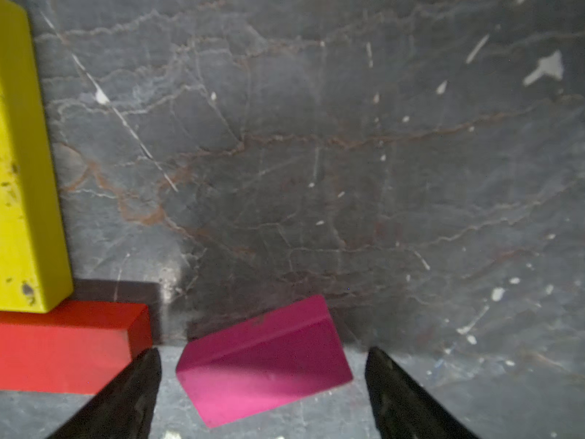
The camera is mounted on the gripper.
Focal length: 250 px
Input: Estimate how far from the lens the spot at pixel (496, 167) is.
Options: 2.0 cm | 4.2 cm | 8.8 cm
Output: 8.8 cm
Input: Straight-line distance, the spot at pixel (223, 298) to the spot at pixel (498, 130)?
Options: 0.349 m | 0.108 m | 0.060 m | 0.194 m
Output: 0.108 m
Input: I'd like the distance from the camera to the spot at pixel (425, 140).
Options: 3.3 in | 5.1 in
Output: 3.3 in
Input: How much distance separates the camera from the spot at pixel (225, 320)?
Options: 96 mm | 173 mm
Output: 96 mm
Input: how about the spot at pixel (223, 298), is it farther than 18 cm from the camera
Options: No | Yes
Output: No
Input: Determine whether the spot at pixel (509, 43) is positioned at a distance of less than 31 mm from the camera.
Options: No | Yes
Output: No
